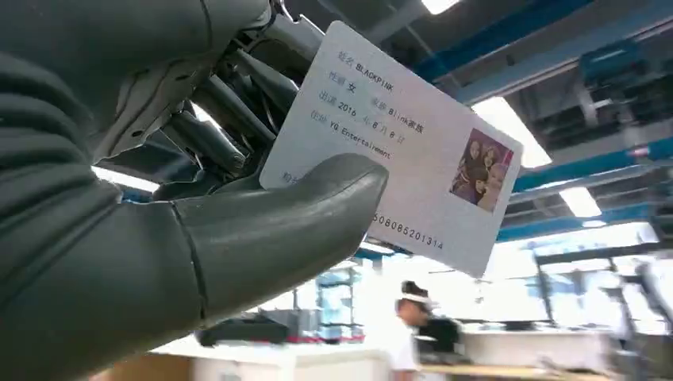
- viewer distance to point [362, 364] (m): 0.572
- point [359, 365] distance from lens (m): 0.568
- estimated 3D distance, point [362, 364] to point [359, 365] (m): 0.006
